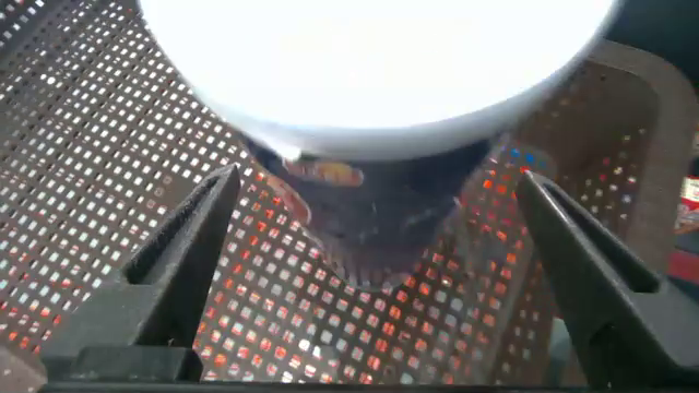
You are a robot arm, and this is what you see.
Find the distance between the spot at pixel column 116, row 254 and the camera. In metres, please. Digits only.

0.252

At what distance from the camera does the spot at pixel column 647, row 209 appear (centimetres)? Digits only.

16.8

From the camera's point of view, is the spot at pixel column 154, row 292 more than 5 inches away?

no

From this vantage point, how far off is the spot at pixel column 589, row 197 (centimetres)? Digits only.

20.7

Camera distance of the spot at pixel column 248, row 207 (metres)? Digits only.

0.255

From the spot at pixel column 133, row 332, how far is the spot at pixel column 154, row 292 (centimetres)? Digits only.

1.0

